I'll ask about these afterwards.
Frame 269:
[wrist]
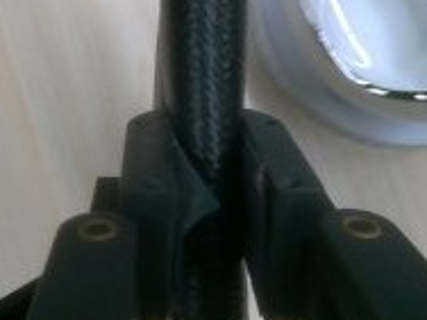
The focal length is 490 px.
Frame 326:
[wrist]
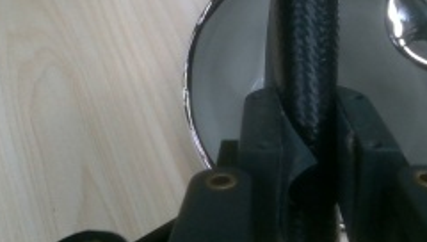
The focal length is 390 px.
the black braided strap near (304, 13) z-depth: 0.095 m
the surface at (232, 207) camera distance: 0.066 m
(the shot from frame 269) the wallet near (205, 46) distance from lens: 0.098 m
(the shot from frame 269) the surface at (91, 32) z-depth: 0.270 m
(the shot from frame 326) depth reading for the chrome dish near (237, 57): 0.180 m
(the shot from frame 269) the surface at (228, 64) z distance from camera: 0.101 m
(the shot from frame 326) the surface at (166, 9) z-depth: 0.261 m
